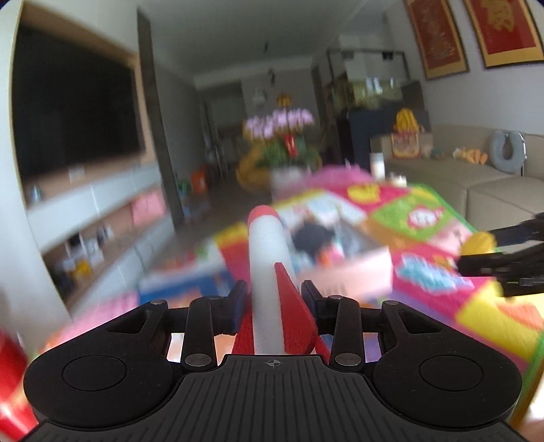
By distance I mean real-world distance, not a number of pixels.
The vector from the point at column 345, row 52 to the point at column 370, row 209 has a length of 242.0 centimetres.
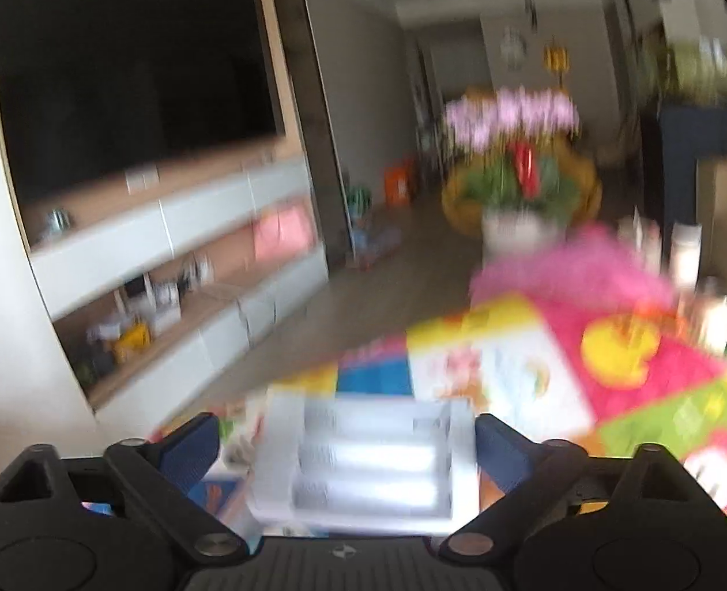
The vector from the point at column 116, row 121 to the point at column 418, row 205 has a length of 309.3 centimetres.
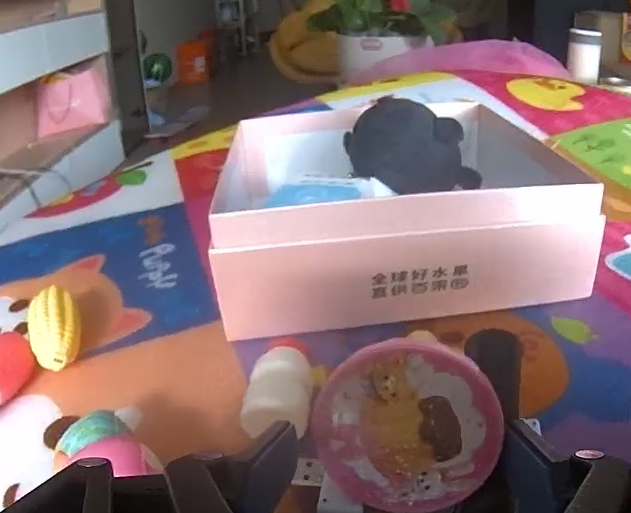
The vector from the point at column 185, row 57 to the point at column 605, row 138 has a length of 405.1 centimetres.
